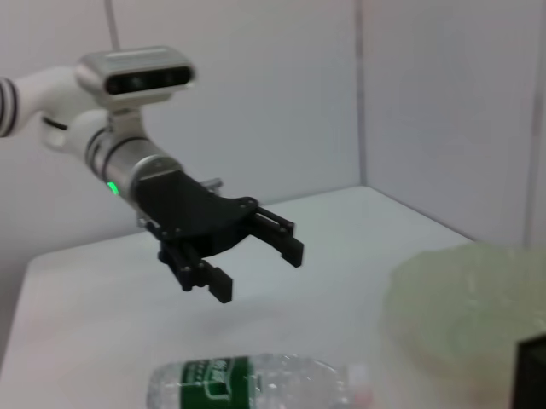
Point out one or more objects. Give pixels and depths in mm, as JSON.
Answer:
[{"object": "bottle", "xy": [247, 383], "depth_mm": 403}]

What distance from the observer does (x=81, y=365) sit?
0.541 meters

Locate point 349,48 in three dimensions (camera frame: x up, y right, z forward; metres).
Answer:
(0.275, 0.123, 0.902)

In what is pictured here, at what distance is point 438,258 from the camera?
1.866 feet

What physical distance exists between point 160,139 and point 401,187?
412 mm

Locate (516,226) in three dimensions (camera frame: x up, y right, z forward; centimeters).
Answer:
(-2.5, 29.1, 63.7)

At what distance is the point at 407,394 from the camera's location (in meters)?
0.451

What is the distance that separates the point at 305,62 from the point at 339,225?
29.0 cm

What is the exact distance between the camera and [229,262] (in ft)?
2.411

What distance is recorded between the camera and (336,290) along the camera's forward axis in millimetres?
631

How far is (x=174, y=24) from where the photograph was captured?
81.0 cm

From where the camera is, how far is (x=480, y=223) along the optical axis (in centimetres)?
70.0

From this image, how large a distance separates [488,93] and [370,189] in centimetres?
36.0

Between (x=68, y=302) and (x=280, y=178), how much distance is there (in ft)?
1.395

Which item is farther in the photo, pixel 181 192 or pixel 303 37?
pixel 303 37

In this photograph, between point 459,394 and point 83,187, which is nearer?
point 459,394

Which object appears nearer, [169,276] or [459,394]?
[459,394]

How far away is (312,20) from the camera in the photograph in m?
0.869
